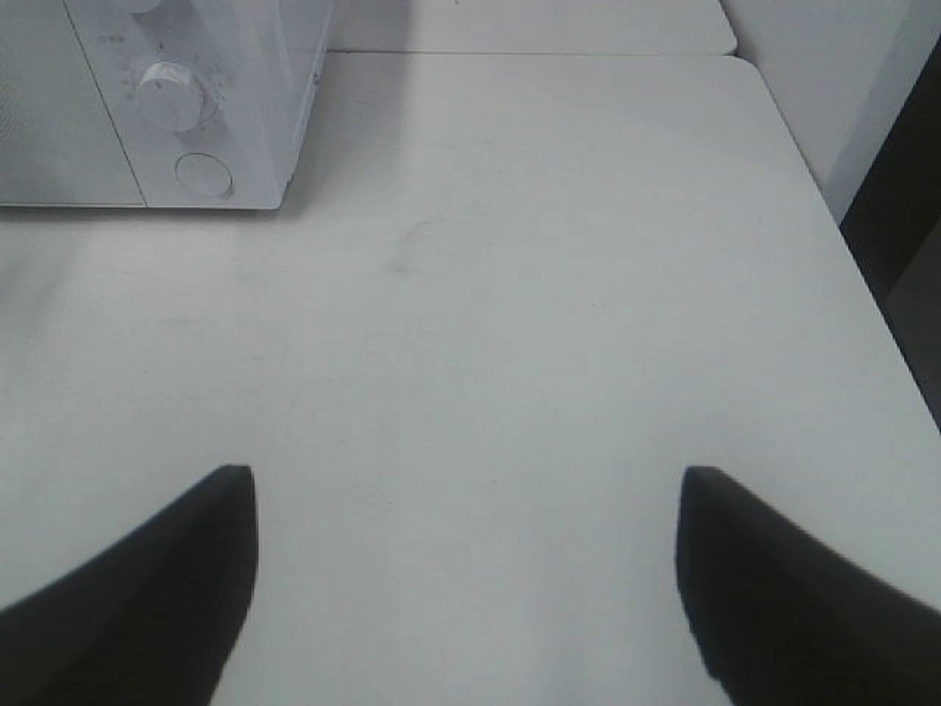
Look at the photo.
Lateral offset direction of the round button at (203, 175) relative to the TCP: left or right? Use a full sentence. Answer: For alignment with the round button at (203, 175), the direction of travel is left.
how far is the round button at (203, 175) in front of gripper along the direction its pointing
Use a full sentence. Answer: For the fingertips to be even with the round button at (203, 175), the arm must advance 15.7 in.
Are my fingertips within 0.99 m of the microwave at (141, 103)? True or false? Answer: True
